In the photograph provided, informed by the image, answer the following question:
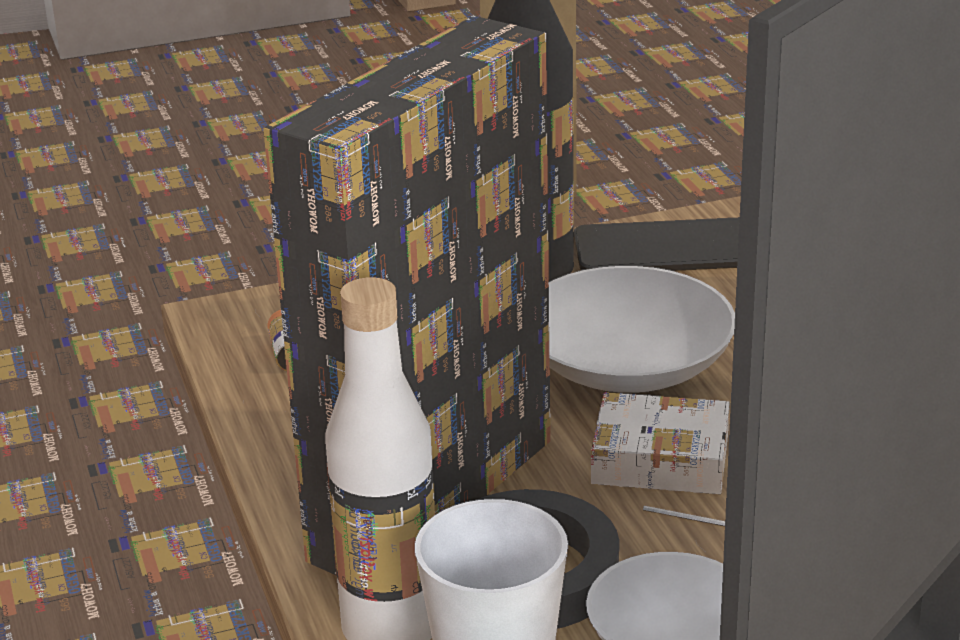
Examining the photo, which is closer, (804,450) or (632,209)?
(804,450)

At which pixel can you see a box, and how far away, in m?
[434, 226], 1.090 m

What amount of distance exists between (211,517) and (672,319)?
108.8 centimetres

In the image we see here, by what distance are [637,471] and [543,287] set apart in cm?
13.8

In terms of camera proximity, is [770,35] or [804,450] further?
[804,450]

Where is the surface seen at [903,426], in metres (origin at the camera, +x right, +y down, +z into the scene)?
(0.198, 0.050, 0.864)

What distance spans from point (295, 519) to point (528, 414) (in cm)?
17.1

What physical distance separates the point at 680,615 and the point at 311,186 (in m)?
0.343

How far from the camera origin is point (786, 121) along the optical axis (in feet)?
2.204

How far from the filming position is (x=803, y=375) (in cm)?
75.2

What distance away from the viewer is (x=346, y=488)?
1.044m

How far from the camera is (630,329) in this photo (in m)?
1.405

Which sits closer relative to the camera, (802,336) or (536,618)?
(802,336)

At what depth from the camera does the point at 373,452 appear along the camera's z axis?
1.027 meters

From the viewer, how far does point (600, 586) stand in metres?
1.106

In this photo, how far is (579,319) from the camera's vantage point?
4.609 ft

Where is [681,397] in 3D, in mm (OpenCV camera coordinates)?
(145, 56, 1329)

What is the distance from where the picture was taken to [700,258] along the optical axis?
1.489 metres
